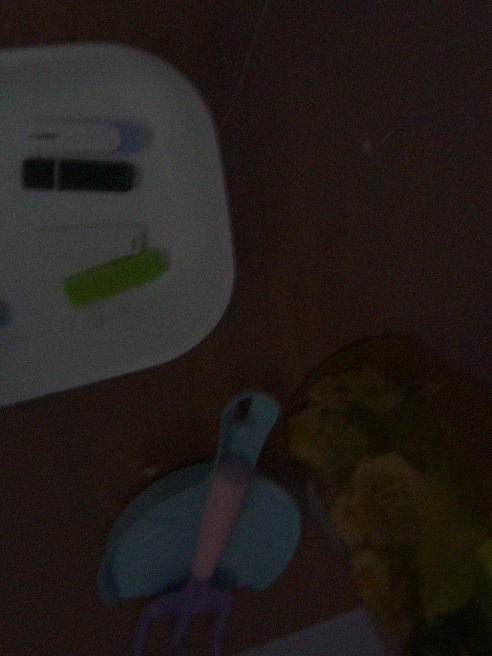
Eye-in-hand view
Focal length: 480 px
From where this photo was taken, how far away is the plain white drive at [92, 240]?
28.3 centimeters
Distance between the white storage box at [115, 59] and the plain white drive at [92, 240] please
11.7 centimeters
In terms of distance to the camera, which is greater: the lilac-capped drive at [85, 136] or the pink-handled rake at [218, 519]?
the pink-handled rake
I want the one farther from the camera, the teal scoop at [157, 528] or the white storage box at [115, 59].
the teal scoop
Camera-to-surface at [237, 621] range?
50.0 centimeters
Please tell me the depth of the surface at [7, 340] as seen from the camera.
29.8 centimeters
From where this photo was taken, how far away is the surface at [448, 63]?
29.4 centimeters
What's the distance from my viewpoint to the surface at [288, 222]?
32.2 centimeters
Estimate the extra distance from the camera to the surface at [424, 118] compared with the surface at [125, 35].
6.7 centimeters
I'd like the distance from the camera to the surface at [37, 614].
43.3 centimeters
